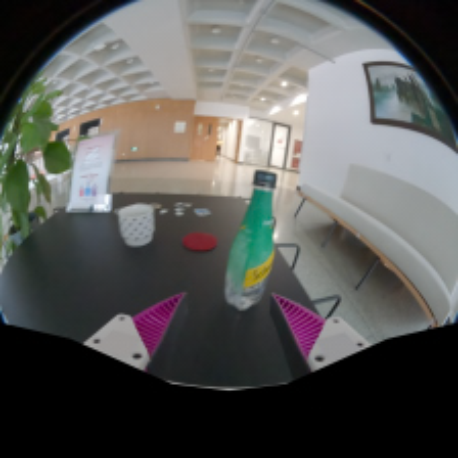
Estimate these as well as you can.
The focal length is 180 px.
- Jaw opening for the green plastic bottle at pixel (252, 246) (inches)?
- 2 inches
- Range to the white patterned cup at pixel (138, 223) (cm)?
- 37 centimeters
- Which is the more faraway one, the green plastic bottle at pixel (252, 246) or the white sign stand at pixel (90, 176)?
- the white sign stand
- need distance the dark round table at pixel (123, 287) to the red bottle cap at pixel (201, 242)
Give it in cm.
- 23 centimeters
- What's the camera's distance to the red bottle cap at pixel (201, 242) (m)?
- 0.46 meters
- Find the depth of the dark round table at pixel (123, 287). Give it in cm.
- 27 centimeters
